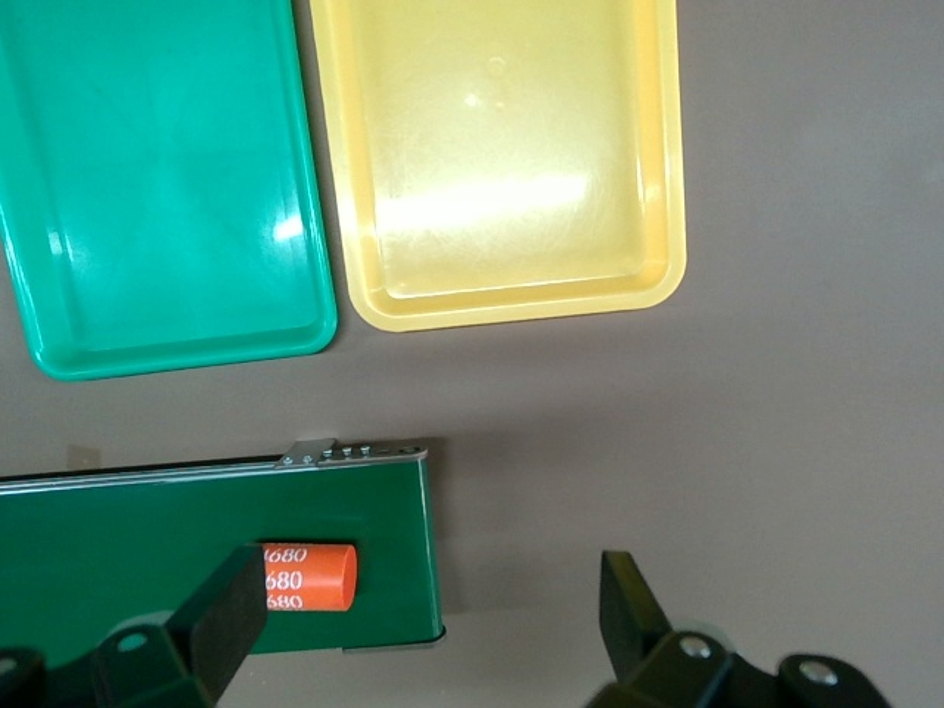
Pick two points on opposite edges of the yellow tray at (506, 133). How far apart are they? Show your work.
Real size ≈ 26.5 cm
Edges: (332, 166), (680, 150)
Size in pixels = √((680 − 332)² + (166 − 150)²) = 348 px
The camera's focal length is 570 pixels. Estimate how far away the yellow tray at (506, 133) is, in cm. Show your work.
Distance = focal length × real size ÷ size in pixels = 570 × 26.5 ÷ 348 = 43.4 cm
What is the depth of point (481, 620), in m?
0.52
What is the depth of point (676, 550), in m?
0.51
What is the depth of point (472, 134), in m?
0.45
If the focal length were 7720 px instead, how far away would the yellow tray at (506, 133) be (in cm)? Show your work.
Distance = focal length × real size ÷ size in pixels = 7720 × 26.5 ÷ 348 = 587.9 cm
